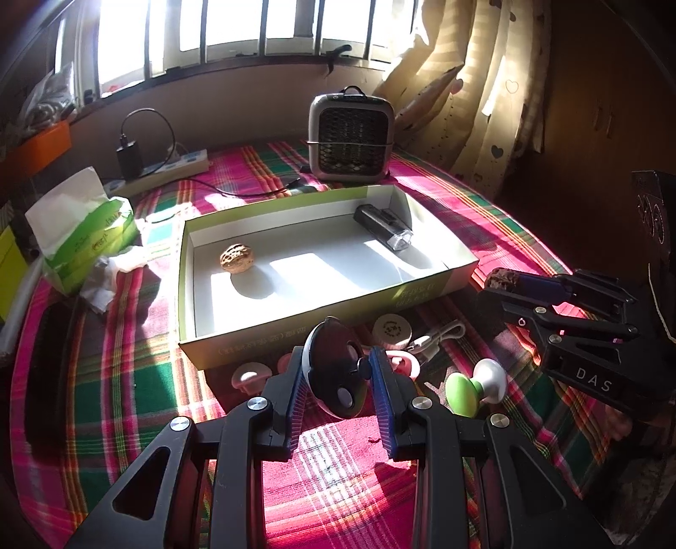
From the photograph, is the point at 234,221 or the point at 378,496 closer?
the point at 378,496

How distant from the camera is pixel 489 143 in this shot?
2.272ft

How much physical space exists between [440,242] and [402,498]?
0.224 meters

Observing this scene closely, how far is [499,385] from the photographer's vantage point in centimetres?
13.5

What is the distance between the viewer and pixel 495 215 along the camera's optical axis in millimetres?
350

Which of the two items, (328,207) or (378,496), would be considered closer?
(378,496)

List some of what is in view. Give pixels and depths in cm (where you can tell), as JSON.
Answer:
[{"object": "pale round cap", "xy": [390, 330], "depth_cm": 17.2}, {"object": "white cable", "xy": [439, 338]}, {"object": "power strip", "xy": [168, 167], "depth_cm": 35.5}, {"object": "small black lamp", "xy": [382, 225], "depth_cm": 25.5}, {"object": "dark round gadget", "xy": [333, 367], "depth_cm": 10.1}, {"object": "tissue pack", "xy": [85, 236]}]

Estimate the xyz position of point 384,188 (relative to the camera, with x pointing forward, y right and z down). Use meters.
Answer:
(0.288, 0.055, -0.116)

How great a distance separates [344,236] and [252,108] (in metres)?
0.473

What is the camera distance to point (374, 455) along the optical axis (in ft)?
0.427

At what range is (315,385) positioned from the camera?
0.303 ft

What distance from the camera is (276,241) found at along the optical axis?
0.828ft

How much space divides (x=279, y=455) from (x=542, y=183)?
1074 millimetres

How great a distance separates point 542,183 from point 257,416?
107.3 centimetres

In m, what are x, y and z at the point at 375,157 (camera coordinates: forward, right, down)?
(0.328, 0.053, -0.181)

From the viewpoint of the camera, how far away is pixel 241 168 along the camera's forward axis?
39.8cm

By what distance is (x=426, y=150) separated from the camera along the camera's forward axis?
0.713 meters

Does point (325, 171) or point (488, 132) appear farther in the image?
point (488, 132)
